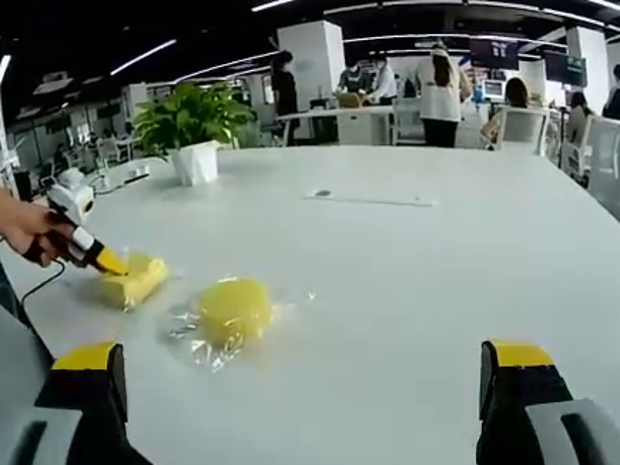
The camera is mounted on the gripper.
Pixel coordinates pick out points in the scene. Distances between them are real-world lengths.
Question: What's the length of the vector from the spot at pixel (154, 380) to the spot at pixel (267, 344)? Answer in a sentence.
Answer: From the spot at pixel (154, 380) to the spot at pixel (267, 344) it is 4.8 inches.

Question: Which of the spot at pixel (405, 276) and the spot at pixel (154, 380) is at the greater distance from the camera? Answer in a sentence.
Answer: As for the spot at pixel (405, 276) and the spot at pixel (154, 380), the farther away is the spot at pixel (405, 276).

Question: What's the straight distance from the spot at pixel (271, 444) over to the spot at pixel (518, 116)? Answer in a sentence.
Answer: The vector from the spot at pixel (271, 444) to the spot at pixel (518, 116) has a length of 91.5 inches.

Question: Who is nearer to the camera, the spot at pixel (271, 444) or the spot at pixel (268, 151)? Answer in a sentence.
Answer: Between the spot at pixel (271, 444) and the spot at pixel (268, 151), the one more in the foreground is the spot at pixel (271, 444).

